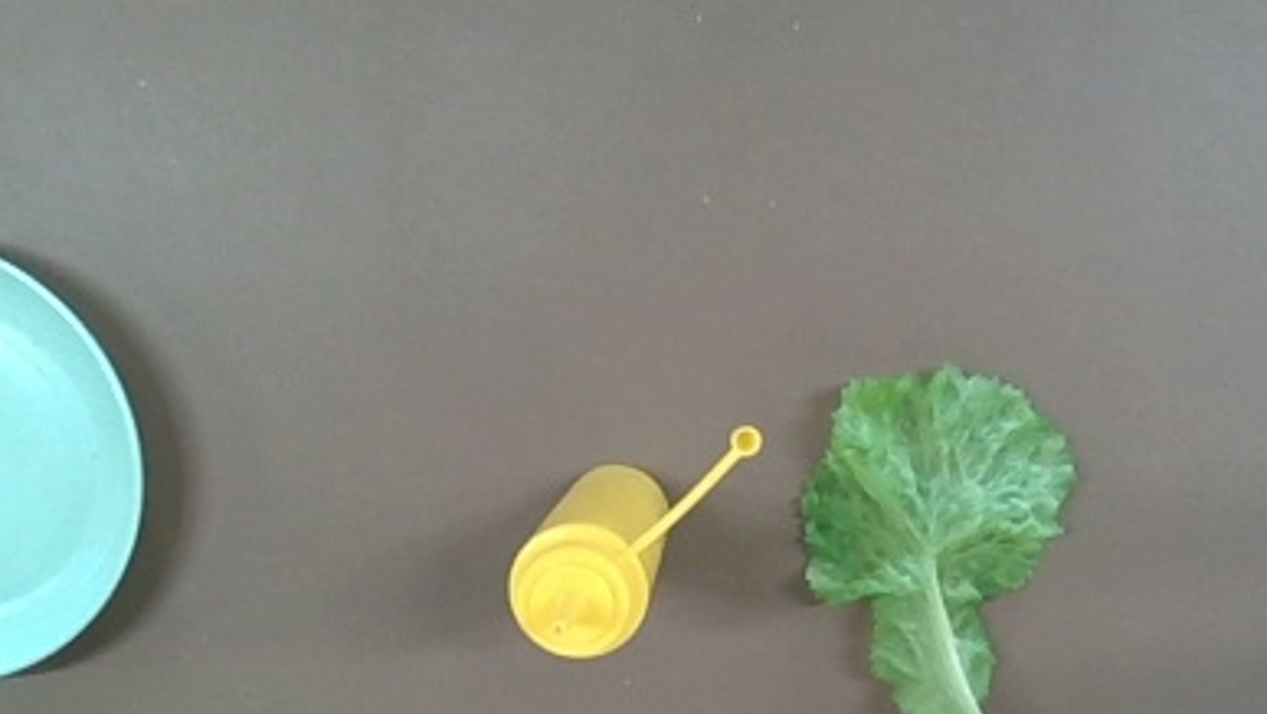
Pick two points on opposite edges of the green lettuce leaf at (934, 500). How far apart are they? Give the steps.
Actual span ~ 13.9 cm
Edges: (886, 680), (969, 374)
Apparent span = sqrt((969 - 886)**2 + (680 - 374)**2) = 317 px
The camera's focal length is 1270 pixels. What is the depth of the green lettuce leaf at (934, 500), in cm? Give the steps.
Distance = focal length * actual span / apparent span = 1270 * 13.9 / 317 = 55.7 cm
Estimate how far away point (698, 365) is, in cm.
55.5
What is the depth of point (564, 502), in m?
0.51
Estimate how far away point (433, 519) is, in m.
0.57
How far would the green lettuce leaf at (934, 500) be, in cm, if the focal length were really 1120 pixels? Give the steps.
Distance = focal length * actual span / apparent span = 1120 * 13.9 / 317 = 49.1 cm
